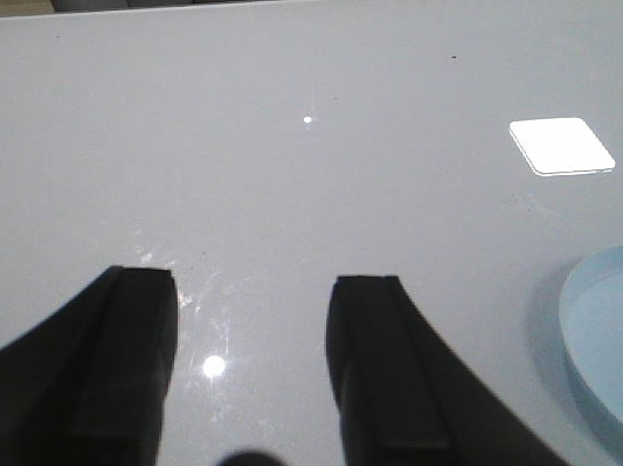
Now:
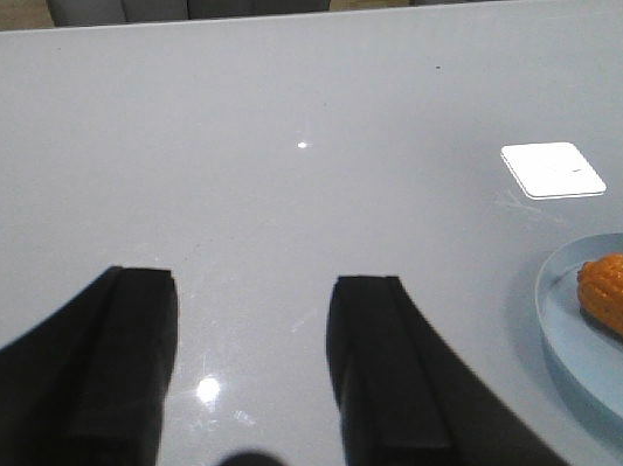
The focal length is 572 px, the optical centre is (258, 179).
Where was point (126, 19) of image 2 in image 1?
[128, 1]
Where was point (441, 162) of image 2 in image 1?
[456, 160]
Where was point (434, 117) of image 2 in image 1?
[448, 110]
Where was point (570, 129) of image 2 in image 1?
[591, 123]
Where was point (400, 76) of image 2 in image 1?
[413, 65]
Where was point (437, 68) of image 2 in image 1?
[452, 56]
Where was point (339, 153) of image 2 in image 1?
[350, 149]
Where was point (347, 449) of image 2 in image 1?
on the gripper
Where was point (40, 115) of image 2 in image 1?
[40, 107]
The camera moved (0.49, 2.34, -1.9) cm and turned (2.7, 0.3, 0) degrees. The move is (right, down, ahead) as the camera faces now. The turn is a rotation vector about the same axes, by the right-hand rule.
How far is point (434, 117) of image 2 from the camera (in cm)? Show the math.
Match in image 1: (448, 110)
Lens distortion: small
Without the rotation = (448, 110) rotated by (-2.7, -0.3, 0) degrees = (444, 137)
Disparity in y = 137 − 117 = 20 px
Pixels from centre = 137 − 179 = -42 px
Depth = (focal length × move down − pixels from centre × move ahead) / disparity = (572 × 2.34 − (-42) × (-1.9)) / 20 = (1338.48 − 79.8) / 20 = 1258.68 / 20 = 62.9 cm
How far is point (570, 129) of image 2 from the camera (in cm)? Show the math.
Match in image 1: (591, 123)
Lens distortion: small
Without the rotation = (591, 123) rotated by (-2.7, -0.3, 0) degrees = (586, 150)
Disparity in y = 150 − 129 = 21 px
Pixels from centre = 150 − 179 = -29 px
Depth = (focal length × move down − pixels from centre × move ahead) / disparity = (572 × 2.34 − (-29) × (-1.9)) / 21 = (1338.48 − 55.1) / 21 = 1283.38 / 21 = 61.1 cm
